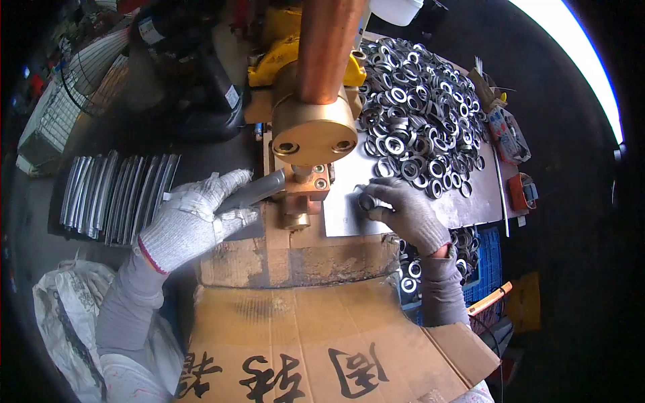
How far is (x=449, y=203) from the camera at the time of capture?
516 millimetres

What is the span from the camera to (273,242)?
0.411 m

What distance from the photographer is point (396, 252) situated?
444 mm

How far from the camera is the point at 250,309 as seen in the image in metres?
0.325

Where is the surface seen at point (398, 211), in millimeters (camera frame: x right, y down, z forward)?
(149, 23, 340)

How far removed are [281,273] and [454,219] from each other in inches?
19.68

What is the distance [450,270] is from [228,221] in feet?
1.216

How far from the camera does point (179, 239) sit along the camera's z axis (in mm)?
198

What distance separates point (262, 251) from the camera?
40.3 centimetres

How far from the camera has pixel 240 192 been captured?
0.284 metres

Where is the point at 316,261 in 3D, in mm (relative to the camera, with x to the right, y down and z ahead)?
(7, 133, 420)

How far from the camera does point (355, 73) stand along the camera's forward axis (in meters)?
0.133

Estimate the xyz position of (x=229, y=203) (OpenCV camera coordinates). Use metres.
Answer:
(-0.117, 0.007, 0.271)

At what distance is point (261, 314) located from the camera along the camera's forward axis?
316 mm

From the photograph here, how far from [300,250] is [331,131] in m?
0.340

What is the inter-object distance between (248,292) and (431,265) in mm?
356
